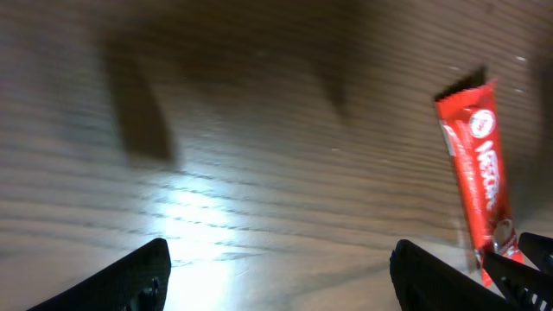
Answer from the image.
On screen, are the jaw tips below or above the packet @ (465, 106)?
The jaw tips appear below the packet @ (465, 106) in the frame.
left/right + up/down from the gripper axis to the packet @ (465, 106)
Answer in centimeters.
Move 10.1 cm to the right and 3.0 cm up.
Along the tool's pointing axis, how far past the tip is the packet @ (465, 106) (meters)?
Roughly 0.076 m.
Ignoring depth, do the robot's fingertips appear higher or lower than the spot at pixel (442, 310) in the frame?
In the frame, the robot's fingertips appear higher than the spot at pixel (442, 310).
